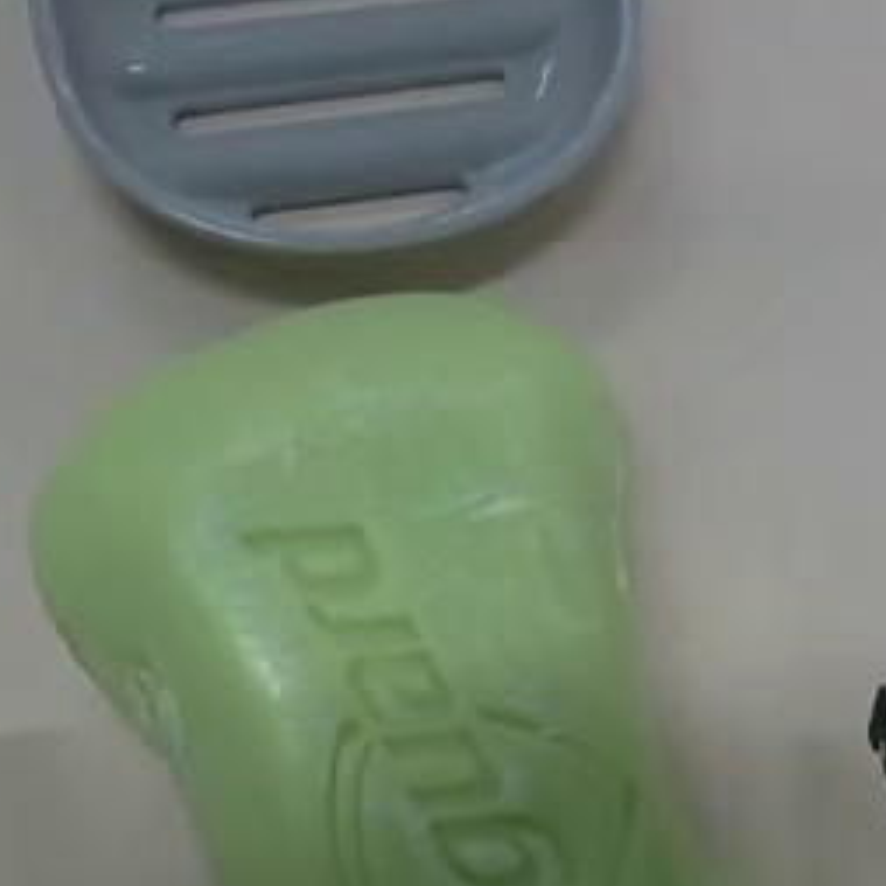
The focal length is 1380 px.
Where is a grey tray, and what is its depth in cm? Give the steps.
Position in the image: (337, 19)
Edges: (36, 22), (635, 22)
Span in pixels = 635 − 36 = 599 px
Real span ≈ 5.6 cm
Depth = focal length × real span ÷ span in pixels = 1380 × 5.6 ÷ 599 = 12.9 cm
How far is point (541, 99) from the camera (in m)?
0.128
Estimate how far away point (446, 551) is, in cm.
9.7
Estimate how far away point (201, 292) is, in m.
0.129
